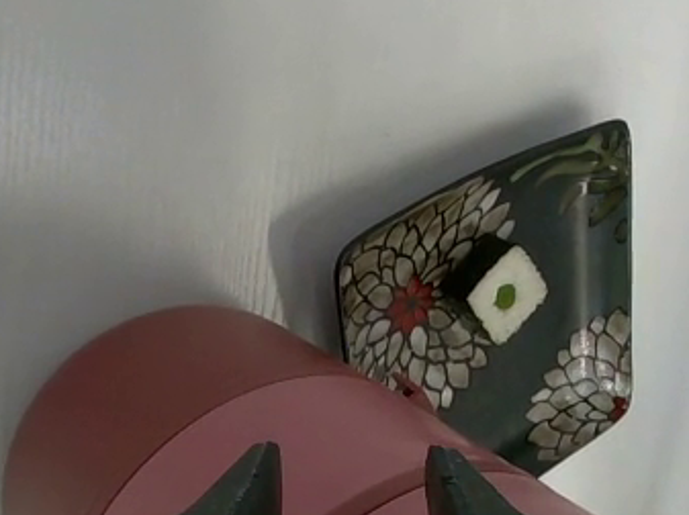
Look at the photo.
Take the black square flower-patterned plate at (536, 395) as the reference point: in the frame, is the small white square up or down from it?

up

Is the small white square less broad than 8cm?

Yep.

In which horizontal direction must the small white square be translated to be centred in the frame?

left

